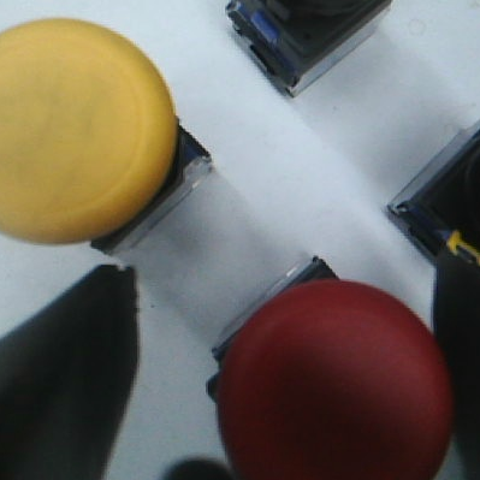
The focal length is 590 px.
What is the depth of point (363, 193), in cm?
17.4
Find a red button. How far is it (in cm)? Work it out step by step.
Pixel: (335, 383)
Opposite edges: (219, 369), (445, 369)
Apparent size = 445 - 219 = 226 px
Real size ≈ 3.7 cm
Distance from the camera = focal length · real size / apparent size = 590 · 3.7 / 226 = 9.7 cm
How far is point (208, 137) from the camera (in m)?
0.172
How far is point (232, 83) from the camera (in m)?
0.176
